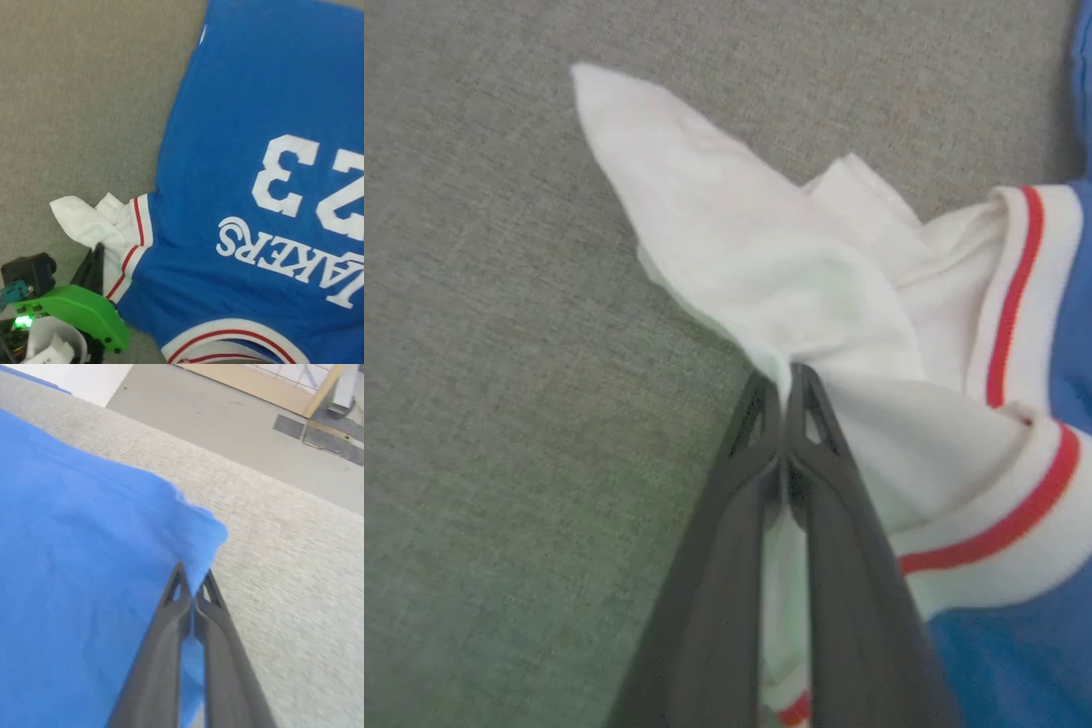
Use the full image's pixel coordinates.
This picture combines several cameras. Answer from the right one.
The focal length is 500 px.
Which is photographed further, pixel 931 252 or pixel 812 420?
pixel 931 252

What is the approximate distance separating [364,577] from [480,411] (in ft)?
0.127

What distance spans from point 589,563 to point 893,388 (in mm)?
73

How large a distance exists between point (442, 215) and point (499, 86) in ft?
0.121

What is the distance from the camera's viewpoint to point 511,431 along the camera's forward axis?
0.108m

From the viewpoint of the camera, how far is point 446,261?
0.369ft

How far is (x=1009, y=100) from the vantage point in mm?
135

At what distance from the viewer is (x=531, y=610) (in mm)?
103

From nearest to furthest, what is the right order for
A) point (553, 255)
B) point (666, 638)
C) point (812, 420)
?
1. point (666, 638)
2. point (812, 420)
3. point (553, 255)

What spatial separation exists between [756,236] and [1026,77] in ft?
0.354

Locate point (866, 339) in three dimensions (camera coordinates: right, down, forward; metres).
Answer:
(0.030, -0.006, 0.106)

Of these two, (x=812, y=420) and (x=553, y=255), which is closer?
(x=812, y=420)

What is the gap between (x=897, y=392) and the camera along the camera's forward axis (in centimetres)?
9.9

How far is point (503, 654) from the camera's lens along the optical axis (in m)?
0.102

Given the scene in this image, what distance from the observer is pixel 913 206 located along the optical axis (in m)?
0.124

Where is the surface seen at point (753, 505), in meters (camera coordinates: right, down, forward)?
(0.004, 0.021, 0.074)

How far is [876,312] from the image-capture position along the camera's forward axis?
0.105 meters
